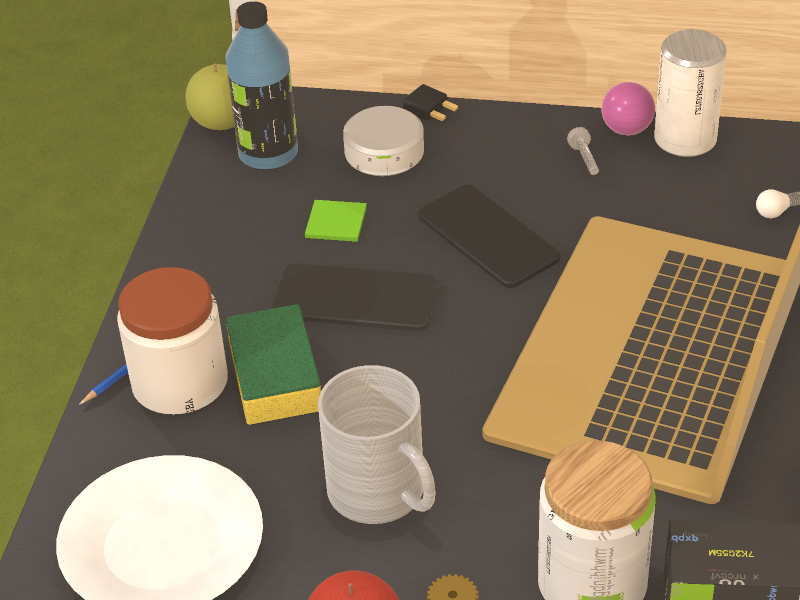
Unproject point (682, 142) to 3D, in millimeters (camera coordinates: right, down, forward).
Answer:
(296, -165, 1792)

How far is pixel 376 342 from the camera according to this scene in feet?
5.326

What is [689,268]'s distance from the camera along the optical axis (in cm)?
166.3

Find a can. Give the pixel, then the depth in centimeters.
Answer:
(689,92), 174.7 centimeters

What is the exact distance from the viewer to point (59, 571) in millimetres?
1438

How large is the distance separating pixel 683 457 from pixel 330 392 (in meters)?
0.313

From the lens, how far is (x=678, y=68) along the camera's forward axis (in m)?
1.733

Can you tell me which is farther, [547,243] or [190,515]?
[547,243]

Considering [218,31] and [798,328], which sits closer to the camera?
[798,328]

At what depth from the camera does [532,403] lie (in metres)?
1.541

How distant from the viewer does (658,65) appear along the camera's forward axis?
7.002 ft

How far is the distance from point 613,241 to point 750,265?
13.5 cm

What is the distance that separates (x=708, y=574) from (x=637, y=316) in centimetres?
35.9

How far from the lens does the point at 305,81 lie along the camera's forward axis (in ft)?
7.367

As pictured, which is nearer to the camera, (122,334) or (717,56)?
(122,334)

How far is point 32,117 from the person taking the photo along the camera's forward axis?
346.2 centimetres

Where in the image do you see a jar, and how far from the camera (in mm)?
(595, 524), 1292 mm

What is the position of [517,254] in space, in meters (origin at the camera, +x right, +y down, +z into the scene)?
(0.116, -0.045, 1.695)

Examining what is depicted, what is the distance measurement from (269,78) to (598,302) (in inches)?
16.17
